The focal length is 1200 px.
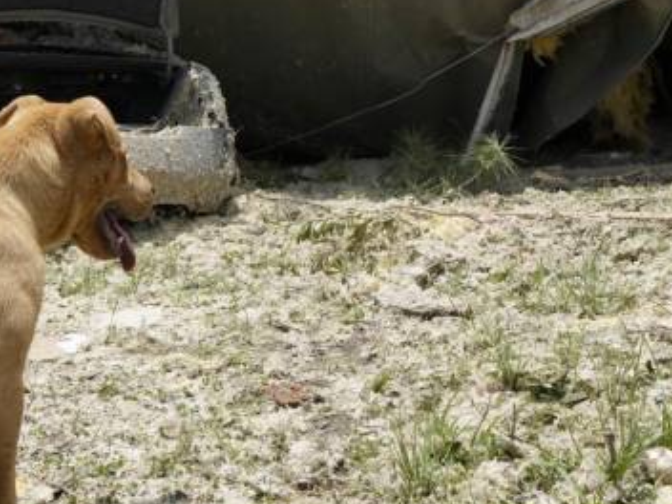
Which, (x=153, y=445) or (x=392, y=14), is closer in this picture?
(x=153, y=445)

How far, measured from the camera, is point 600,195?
278 inches

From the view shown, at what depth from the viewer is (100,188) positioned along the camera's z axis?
3.14m

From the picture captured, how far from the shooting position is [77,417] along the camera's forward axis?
3.81 metres

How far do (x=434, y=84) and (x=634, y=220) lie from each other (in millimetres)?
2983

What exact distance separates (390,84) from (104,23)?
2.28 metres

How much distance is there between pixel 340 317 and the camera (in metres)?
4.70

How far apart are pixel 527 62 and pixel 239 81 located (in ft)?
7.30

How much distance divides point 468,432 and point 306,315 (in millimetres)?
1562

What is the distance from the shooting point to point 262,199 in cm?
708

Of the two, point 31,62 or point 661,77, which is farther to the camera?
point 661,77

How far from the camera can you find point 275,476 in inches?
128

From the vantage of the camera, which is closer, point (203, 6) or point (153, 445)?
point (153, 445)

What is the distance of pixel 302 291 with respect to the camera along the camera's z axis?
520 cm

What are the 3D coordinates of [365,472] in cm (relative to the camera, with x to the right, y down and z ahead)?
(6, 55, 317)

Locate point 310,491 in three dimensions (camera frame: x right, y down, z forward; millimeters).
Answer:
(-76, 597, 3143)

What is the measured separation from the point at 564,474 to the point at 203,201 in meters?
3.82

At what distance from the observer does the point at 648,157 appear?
9090 millimetres

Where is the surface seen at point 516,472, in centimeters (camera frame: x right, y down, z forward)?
(42, 52, 307)

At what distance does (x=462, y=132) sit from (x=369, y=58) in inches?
34.6

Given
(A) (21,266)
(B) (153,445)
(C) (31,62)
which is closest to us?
(A) (21,266)

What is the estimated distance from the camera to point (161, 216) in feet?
21.9

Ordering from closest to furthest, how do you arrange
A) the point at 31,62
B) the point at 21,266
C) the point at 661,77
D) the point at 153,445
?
the point at 21,266
the point at 153,445
the point at 31,62
the point at 661,77
